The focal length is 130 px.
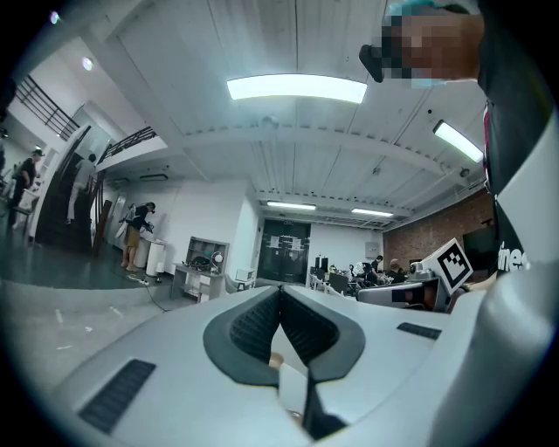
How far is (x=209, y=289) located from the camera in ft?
6.817

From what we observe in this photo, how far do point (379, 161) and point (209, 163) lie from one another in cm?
366.6

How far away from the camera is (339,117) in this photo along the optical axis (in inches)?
57.73

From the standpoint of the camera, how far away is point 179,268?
7.243 ft

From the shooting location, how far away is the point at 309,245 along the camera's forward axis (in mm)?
5413

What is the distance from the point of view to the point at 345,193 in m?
3.432

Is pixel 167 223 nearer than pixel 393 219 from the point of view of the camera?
Yes

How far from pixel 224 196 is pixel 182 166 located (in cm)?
150.4

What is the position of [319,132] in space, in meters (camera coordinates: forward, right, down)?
(1.727, 0.582, -1.366)

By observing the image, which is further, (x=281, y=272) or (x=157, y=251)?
(x=281, y=272)

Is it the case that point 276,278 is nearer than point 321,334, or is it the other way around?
point 321,334

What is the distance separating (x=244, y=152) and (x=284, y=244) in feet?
12.898

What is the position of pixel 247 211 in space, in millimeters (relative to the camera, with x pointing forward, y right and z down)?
(3422, -863, -296)

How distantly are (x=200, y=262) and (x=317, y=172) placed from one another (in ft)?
10.097

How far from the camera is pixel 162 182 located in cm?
342.7

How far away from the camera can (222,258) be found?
2.532 metres

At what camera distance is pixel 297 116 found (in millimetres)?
1571
